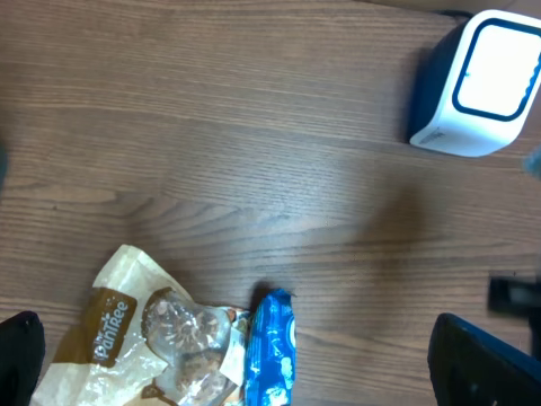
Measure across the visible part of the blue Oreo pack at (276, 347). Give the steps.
Actual span ~ 4.5 cm
Edge pixels: (248, 347), (294, 347)
Apparent span = 294 - 248 = 46 px
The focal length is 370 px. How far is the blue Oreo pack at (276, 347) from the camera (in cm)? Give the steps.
Depth = focal length * actual span / apparent span = 370 * 4.5 / 46 = 36.2 cm
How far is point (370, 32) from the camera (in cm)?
41.8
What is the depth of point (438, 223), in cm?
41.0
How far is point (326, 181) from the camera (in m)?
0.41
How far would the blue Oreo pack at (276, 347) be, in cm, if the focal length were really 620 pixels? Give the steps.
Depth = focal length * actual span / apparent span = 620 * 4.5 / 46 = 60.7 cm
